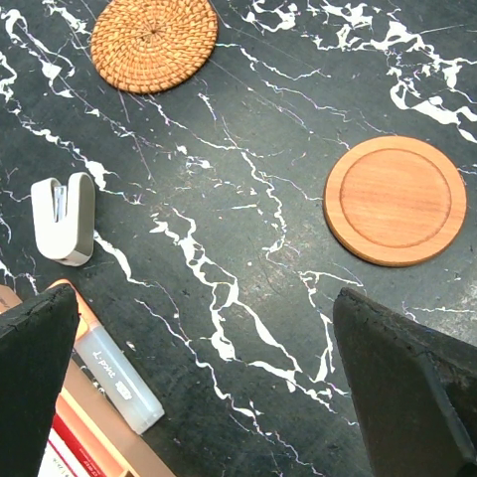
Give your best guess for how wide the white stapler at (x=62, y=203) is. 4.1 cm or so.
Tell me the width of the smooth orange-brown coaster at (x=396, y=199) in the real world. Just about 8.8 cm.
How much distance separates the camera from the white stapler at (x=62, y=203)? The white stapler at (x=62, y=203) sits about 30.6 cm away.
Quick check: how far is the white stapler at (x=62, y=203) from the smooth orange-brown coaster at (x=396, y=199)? Straight line: 22.9 cm.
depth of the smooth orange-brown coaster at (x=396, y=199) The depth is 28.1 cm.
